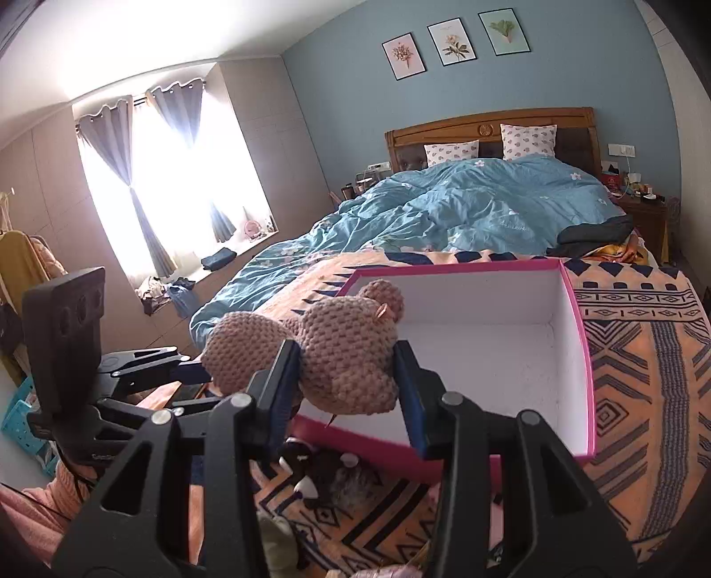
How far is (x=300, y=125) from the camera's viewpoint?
8.761ft

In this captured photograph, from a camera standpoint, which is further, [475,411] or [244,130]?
[244,130]

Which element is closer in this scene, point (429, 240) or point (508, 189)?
point (429, 240)

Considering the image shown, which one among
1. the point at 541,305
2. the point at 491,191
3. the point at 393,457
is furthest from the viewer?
the point at 491,191

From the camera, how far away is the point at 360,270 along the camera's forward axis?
404mm

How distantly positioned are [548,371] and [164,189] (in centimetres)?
269.6

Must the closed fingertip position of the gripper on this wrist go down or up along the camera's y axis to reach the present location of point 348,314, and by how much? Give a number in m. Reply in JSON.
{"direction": "up", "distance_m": 0.021}

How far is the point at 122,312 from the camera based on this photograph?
155.0cm

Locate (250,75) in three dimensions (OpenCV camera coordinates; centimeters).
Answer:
(-97.0, -209.2, 211.6)

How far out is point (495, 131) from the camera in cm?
157.5

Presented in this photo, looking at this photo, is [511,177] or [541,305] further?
[511,177]

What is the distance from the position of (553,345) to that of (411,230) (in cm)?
76.0

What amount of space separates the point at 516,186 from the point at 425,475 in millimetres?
1491

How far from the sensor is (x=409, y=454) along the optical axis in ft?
0.537

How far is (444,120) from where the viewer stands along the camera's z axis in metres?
1.808

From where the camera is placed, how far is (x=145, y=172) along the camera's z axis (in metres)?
1.797

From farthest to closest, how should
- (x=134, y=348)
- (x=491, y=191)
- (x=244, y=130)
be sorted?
(x=244, y=130)
(x=134, y=348)
(x=491, y=191)

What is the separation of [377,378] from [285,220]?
2.705 metres

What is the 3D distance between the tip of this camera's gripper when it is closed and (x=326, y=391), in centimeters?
2.6

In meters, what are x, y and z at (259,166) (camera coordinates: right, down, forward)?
(-0.814, -1.070, 2.372)

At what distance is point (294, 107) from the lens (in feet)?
8.482

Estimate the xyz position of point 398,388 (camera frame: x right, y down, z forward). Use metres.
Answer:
(0.022, 0.044, 0.103)

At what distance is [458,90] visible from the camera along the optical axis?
63.80 inches

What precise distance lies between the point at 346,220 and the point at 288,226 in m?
1.464

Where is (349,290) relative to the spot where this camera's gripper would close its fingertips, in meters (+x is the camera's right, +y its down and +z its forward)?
(0.005, -0.020, 0.249)

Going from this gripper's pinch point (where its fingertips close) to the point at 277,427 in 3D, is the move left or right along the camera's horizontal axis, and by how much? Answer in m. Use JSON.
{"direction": "left", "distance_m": 0.023}

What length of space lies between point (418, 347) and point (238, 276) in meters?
1.038
